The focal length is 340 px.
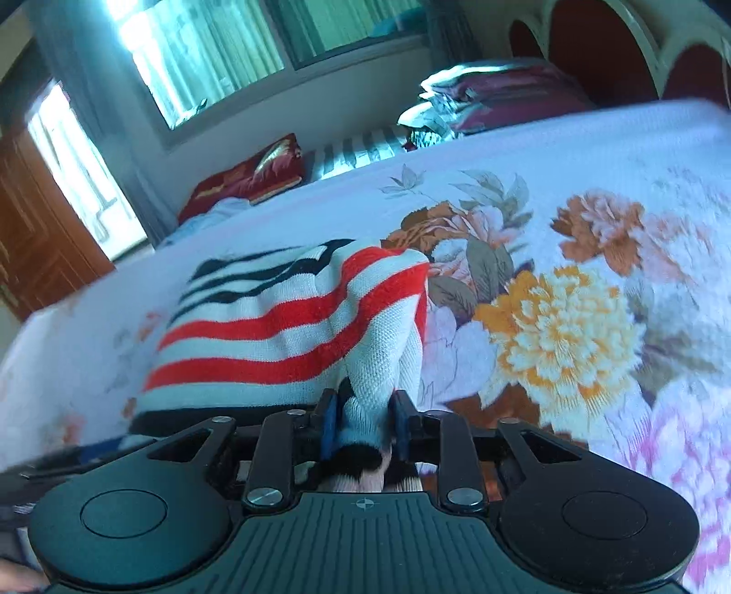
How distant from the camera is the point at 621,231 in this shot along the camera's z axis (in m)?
0.218

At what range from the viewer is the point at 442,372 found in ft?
0.674

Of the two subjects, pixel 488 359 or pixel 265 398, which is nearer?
pixel 265 398

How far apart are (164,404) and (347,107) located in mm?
1772

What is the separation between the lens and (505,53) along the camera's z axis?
1.255 meters

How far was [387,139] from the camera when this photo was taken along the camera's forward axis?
1.403 meters

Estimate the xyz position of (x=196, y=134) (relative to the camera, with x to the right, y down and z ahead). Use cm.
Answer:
(-93.1, -102.3, 154.5)

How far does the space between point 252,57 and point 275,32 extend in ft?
0.845

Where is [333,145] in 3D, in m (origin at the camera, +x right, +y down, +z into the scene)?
(-0.146, -0.869, 1.579)

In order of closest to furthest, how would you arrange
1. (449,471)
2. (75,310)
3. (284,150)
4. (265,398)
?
(449,471), (265,398), (75,310), (284,150)

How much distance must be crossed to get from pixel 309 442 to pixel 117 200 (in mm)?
4357

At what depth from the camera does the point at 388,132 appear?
1470mm

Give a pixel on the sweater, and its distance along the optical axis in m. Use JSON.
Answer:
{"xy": [292, 329], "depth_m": 0.181}

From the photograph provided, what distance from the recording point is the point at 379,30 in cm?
147.9

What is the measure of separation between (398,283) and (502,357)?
87 mm

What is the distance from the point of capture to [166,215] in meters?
1.733

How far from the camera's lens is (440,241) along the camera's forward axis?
29.1 centimetres

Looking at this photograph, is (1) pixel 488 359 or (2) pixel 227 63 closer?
(1) pixel 488 359
